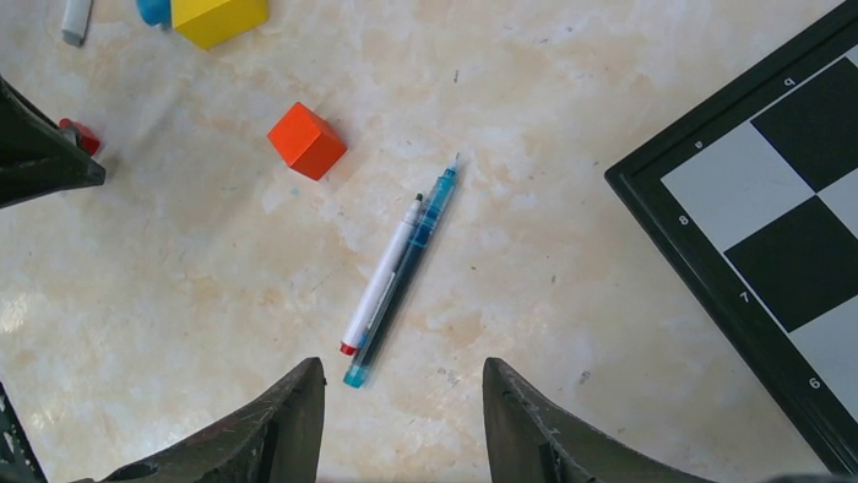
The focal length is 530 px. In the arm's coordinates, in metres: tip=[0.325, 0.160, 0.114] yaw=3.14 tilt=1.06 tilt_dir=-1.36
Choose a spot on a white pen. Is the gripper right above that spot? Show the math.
White pen: at (394, 250)
Going straight down, the gripper lands at: (488, 374)
Gap right in the picture ≈ -0.043 m
Gap up in the picture ≈ 0.060 m
Picture right, in the arm's axes = (cos(yaw), sin(yaw)) = (cos(3.14), sin(3.14)) = (-1.000, 0.002)
Picture up, in the arm's axes = (-sin(yaw), cos(yaw)) = (-0.002, -1.000)
Move = gap right * picture right + gap up * picture up = -0.043 * (-1.000, 0.002) + 0.060 * (-0.002, -1.000) = (0.043, -0.060) m
Goal = tip + move = (0.325, 0.160) + (0.043, -0.060) = (0.368, 0.100) m
Distance to move = sqrt(0.043^2 + (-0.060)^2) = 0.074 m
Lined up (within 0.02 m)? 0.074 >= 0.02, so no
